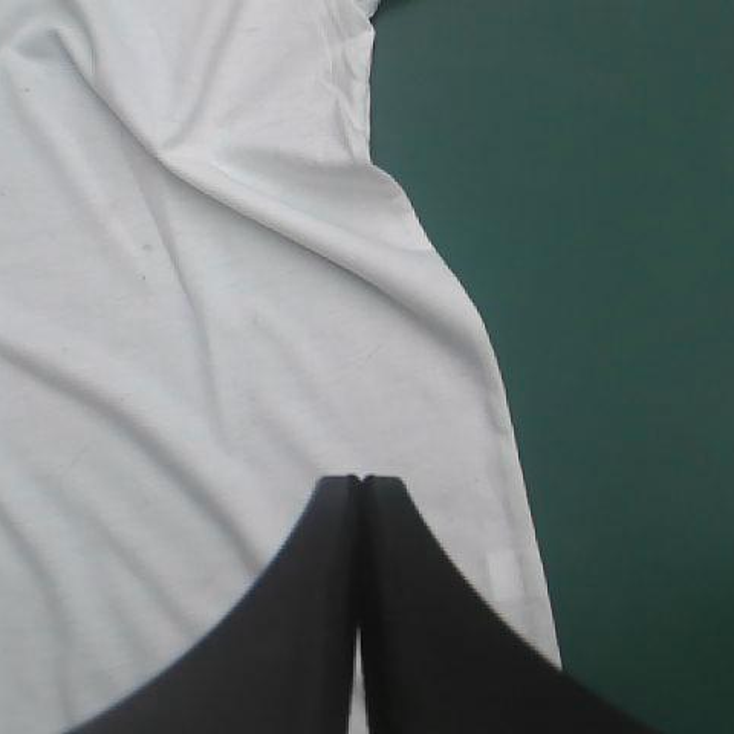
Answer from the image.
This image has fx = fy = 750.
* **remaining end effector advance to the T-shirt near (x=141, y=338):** 8.5 inches
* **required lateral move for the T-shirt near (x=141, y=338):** left
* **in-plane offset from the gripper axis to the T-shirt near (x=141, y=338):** left by 3.8 inches / down by 2.0 inches
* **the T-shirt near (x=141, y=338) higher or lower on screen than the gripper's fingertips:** higher
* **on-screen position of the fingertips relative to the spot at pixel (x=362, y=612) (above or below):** above
